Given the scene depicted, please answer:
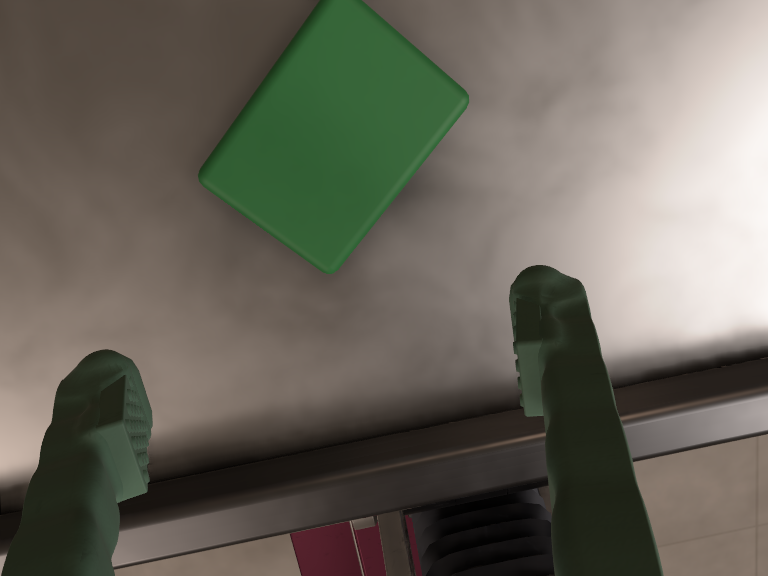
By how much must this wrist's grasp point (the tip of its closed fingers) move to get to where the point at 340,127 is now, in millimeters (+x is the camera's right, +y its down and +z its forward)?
(1, -66, 27)

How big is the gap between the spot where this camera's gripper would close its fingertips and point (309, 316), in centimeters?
8.1

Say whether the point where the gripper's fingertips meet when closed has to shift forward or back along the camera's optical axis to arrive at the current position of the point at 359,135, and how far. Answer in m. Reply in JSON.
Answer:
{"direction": "forward", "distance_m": 0.028}

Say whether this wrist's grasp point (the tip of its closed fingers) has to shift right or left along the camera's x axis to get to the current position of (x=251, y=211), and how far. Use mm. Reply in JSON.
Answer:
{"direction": "left", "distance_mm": 28}

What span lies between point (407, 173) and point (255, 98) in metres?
0.052

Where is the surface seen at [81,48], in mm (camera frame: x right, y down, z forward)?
(-101, -80, 215)

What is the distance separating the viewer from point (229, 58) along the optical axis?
0.722 feet

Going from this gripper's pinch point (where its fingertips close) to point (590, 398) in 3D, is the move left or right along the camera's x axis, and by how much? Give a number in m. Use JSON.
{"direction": "right", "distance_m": 0.050}

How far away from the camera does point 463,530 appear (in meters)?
0.649

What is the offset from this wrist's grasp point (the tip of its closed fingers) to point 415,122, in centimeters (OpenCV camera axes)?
(2.4, -6.8, 2.8)

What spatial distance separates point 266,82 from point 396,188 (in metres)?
0.051

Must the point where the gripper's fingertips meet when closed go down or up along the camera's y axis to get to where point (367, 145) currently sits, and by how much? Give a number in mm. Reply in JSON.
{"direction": "up", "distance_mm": 61}

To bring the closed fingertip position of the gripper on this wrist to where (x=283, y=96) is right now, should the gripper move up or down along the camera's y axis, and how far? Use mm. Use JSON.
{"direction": "up", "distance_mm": 74}

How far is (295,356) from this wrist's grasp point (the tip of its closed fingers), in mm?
88

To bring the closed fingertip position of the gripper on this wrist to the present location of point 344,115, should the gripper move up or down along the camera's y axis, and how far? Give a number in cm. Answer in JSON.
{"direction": "up", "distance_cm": 6.9}

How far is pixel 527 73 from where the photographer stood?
0.230m

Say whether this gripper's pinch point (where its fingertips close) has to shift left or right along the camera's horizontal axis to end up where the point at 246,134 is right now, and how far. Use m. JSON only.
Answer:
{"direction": "left", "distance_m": 0.028}

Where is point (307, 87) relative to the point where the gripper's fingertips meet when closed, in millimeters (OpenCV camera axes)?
(-9, -77, 23)

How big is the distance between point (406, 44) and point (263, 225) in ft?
0.234

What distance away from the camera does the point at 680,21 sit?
228 millimetres
